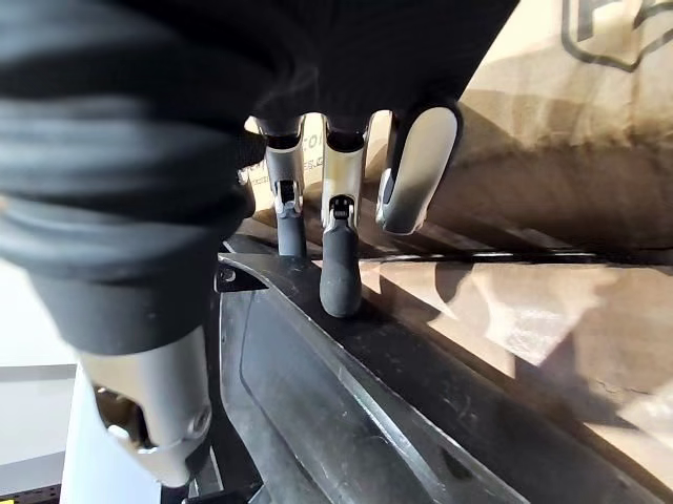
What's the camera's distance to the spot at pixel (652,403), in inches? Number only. 3.9
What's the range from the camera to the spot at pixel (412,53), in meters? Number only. 0.067
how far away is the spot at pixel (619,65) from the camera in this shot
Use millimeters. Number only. 87
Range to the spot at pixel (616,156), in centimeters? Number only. 9.6
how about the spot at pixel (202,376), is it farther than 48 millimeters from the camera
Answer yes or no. Yes.
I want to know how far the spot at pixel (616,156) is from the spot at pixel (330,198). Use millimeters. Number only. 93
